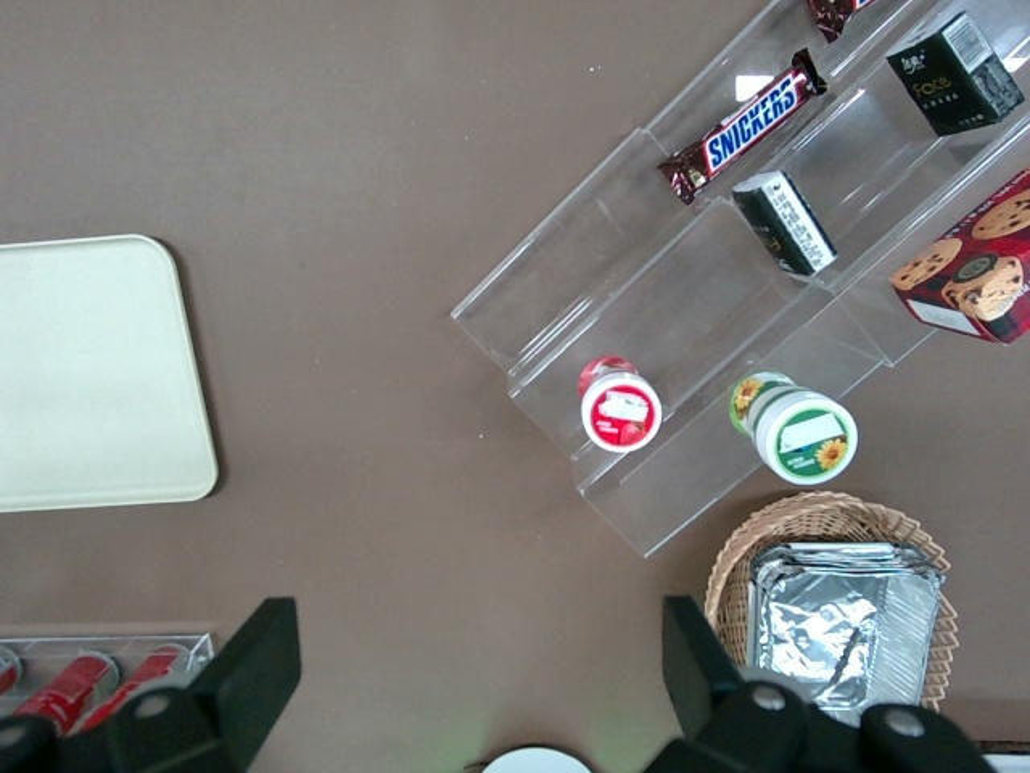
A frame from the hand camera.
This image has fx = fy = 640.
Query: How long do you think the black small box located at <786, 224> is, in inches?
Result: 3.0 inches or so.
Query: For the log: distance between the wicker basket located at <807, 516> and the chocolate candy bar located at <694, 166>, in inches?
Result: About 13.5 inches apart.
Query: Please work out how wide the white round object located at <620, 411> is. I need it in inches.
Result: 1.9 inches, roughly.
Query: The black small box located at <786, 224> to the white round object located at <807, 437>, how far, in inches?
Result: approx 5.8 inches
